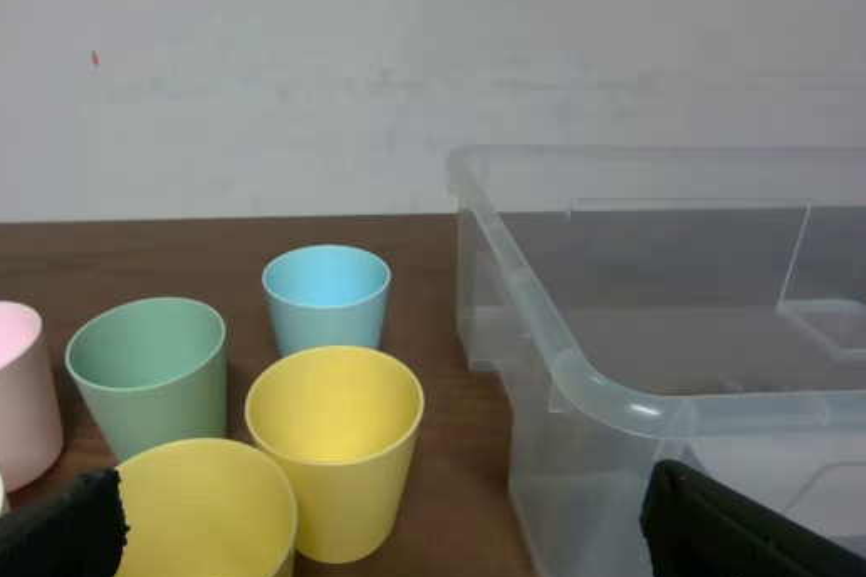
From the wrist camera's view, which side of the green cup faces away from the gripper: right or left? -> Left.
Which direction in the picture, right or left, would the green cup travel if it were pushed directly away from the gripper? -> Left.
